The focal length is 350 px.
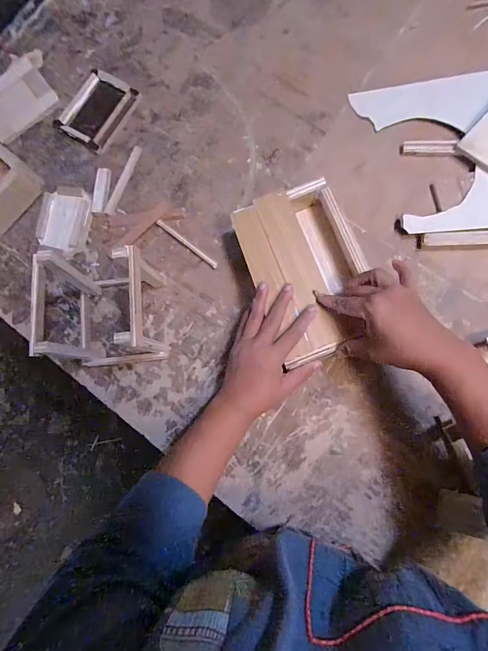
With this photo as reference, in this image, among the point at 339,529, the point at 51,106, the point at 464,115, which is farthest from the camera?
the point at 51,106

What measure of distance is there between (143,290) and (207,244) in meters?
0.118

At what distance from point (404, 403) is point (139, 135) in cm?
56.2

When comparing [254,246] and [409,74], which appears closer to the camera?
[254,246]

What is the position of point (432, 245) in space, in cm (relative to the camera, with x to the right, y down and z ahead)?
(25.5, -10.8, 47.9)

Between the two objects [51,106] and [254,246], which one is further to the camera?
[51,106]

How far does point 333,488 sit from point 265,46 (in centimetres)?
67.0

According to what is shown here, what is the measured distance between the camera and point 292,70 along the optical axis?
0.557 m

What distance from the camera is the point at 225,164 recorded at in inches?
21.57

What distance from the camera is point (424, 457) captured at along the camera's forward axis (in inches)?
17.52

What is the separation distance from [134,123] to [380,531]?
0.689 meters

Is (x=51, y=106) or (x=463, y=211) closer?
(x=463, y=211)

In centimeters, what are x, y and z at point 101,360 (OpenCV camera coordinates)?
(-20.3, 5.0, 50.7)

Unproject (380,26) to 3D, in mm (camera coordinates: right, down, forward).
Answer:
(208, -455, 546)

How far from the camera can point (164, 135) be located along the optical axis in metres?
0.567

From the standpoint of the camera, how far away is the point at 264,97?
0.555 m

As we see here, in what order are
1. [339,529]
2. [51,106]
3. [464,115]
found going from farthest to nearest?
[51,106], [464,115], [339,529]

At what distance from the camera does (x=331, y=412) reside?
46.9 cm

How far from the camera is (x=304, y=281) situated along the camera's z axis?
0.448 metres

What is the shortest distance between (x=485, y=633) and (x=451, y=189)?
0.485 m

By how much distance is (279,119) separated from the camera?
54.4 cm

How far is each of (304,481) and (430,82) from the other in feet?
1.927

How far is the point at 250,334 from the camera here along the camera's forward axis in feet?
1.423
